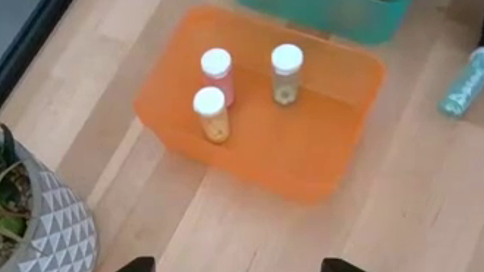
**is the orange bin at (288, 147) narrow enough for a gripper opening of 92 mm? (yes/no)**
No

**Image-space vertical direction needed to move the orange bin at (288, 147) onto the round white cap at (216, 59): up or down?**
Up

